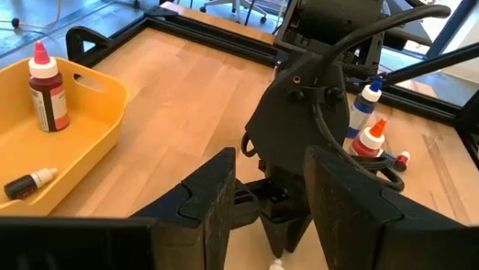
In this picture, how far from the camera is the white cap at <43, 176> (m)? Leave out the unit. 0.320
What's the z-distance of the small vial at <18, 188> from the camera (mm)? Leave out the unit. 301
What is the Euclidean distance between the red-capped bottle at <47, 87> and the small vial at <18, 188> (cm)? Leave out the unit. 11.7
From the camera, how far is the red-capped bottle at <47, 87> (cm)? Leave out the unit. 34.8
